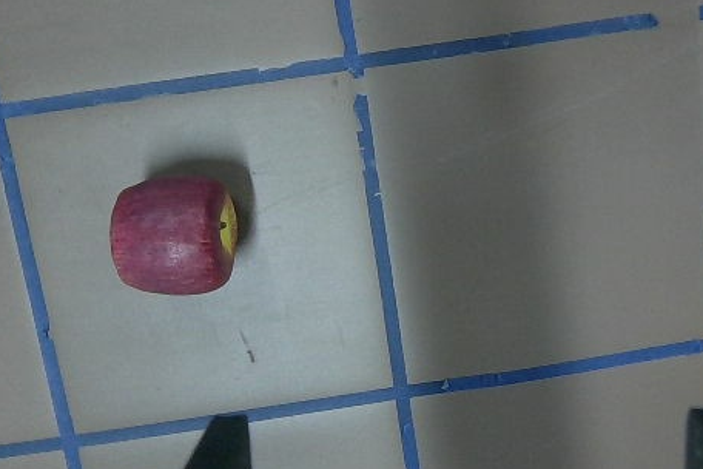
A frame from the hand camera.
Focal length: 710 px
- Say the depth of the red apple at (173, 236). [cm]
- 42 centimetres
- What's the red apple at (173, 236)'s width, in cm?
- 8 centimetres
